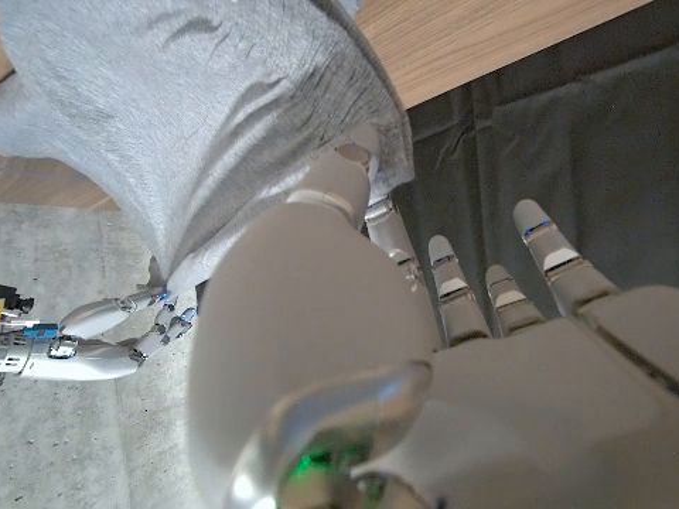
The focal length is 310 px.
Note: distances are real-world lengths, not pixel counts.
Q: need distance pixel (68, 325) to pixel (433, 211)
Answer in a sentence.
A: My estimate is 47.8cm.
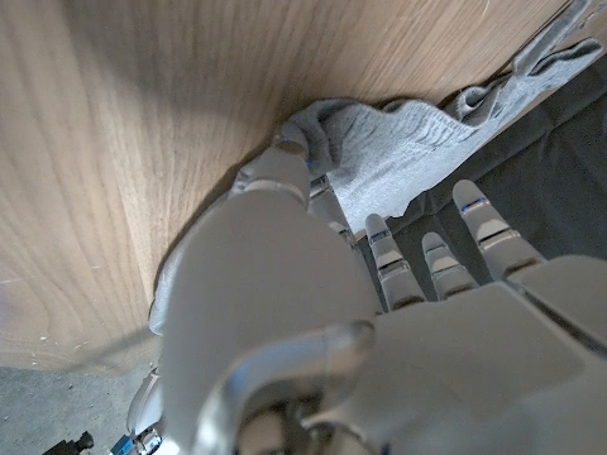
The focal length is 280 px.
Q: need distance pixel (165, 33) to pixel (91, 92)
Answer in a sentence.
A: My estimate is 2.7cm.
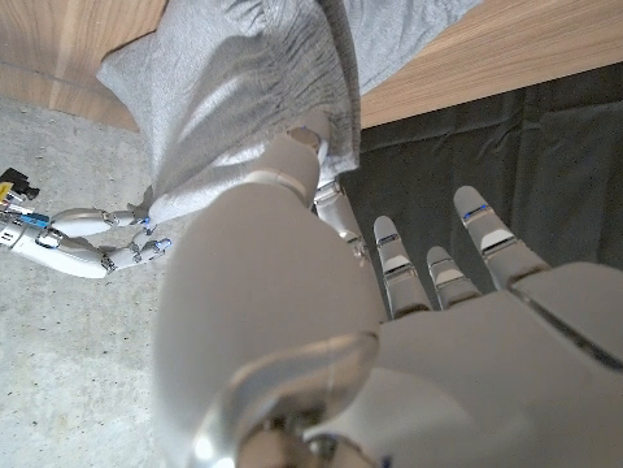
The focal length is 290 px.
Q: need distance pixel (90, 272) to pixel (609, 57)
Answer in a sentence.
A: My estimate is 77.5cm.
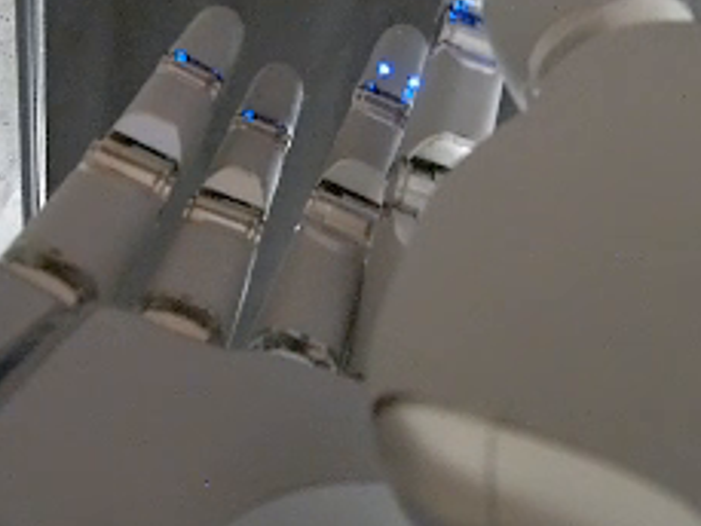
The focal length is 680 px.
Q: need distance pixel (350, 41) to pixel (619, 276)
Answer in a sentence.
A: My estimate is 50.6cm.
